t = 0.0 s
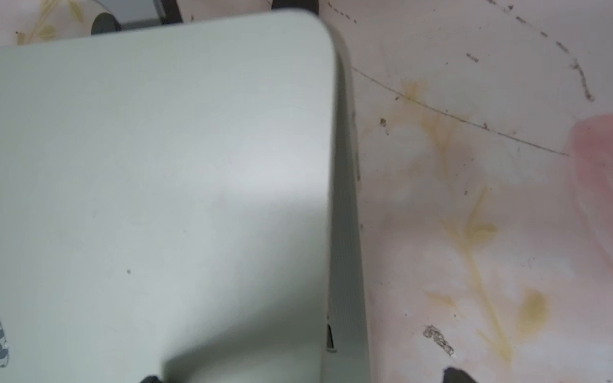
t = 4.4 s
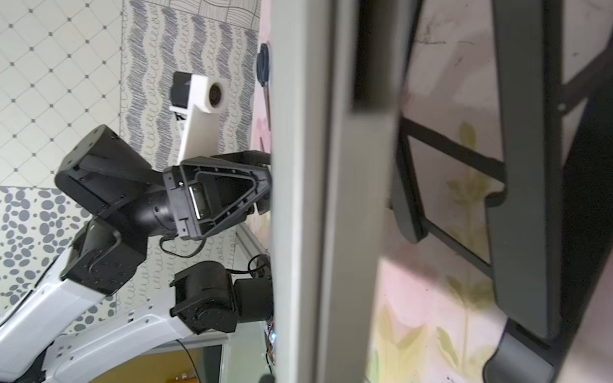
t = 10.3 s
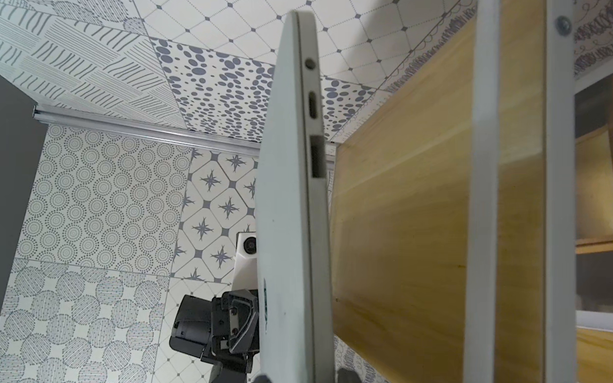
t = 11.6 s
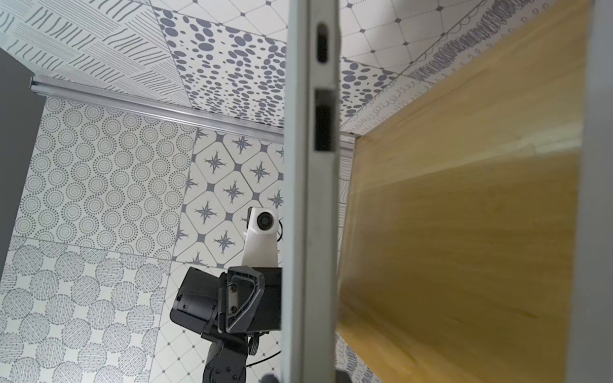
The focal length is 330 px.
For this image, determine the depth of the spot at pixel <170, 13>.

The camera sees the spot at pixel <170, 13> at a depth of 0.427 m.

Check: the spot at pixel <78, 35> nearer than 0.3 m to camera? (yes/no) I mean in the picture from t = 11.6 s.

no

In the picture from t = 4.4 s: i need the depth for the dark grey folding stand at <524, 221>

The camera sees the dark grey folding stand at <524, 221> at a depth of 0.132 m.

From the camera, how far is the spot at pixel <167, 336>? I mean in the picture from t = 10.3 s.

The picture puts the spot at pixel <167, 336> at a depth of 0.772 m.

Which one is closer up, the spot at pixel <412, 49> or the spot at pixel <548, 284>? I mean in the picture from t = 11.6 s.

From the camera's viewpoint, the closer of the spot at pixel <412, 49> and the spot at pixel <548, 284> is the spot at pixel <548, 284>.

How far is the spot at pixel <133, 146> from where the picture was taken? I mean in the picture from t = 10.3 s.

The spot at pixel <133, 146> is at a depth of 0.828 m.

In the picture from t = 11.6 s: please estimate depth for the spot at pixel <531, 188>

The picture puts the spot at pixel <531, 188> at a depth of 0.140 m.

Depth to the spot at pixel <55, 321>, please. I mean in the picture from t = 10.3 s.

Measured from the camera, the spot at pixel <55, 321> is 0.727 m away.

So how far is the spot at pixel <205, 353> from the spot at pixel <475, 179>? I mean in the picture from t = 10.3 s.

The actual distance between the spot at pixel <205, 353> and the spot at pixel <475, 179> is close to 0.457 m.

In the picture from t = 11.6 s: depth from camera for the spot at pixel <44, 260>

Measured from the camera, the spot at pixel <44, 260> is 0.719 m away.

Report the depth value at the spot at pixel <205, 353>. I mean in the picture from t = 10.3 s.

Looking through the camera, the spot at pixel <205, 353> is about 0.465 m away.

